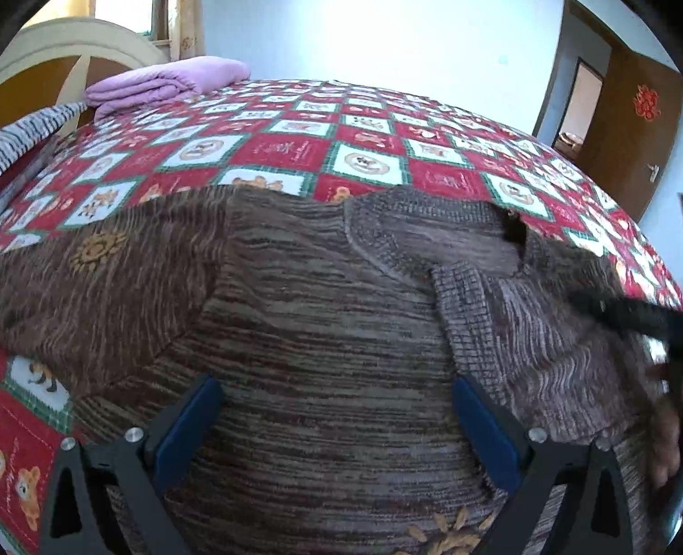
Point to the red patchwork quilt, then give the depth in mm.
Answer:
[296,148], 288 mm

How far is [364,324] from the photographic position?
13.7 centimetres

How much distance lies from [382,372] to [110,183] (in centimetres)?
35.1

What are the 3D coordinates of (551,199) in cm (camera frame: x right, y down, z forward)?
(31.9, -12.6, 31.8)

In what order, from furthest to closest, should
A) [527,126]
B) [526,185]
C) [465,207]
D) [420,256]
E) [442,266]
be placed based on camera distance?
[527,126]
[526,185]
[465,207]
[420,256]
[442,266]

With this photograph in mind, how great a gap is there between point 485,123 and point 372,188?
80.4cm

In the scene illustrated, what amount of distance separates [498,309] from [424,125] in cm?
47.8

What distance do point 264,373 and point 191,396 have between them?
3.6 cm

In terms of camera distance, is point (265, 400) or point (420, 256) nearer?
point (265, 400)

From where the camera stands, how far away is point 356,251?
0.176 m

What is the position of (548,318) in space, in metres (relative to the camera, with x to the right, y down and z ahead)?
(0.143, 0.025, 0.149)

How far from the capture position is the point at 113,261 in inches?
5.58

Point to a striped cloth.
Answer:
[17, 134]

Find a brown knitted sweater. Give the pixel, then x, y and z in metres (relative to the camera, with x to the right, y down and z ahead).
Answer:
[320,305], at (-0.011, 0.014, 0.140)

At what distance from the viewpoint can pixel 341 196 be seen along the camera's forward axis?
23.3cm

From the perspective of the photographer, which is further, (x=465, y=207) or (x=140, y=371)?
(x=465, y=207)

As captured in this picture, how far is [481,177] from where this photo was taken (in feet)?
1.019

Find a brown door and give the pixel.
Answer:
(631, 125)

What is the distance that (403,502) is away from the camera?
78 millimetres

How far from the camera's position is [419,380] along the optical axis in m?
0.118

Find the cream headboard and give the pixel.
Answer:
(49, 49)

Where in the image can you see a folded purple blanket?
[171, 80]

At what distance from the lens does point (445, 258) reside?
0.188 m
